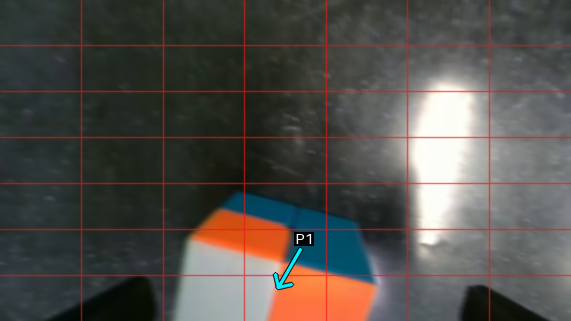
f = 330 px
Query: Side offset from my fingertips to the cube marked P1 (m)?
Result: My estimate is 0.008 m left.
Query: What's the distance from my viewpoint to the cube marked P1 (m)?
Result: Close to 0.082 m.
